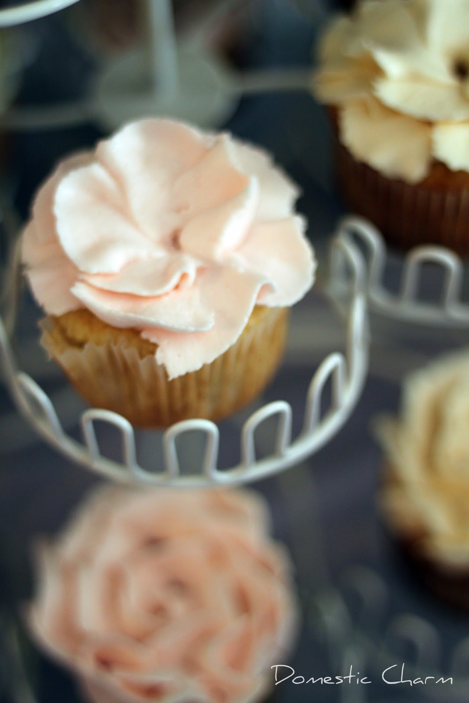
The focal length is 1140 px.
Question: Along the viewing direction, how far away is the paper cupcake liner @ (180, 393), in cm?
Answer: 31.2 cm.

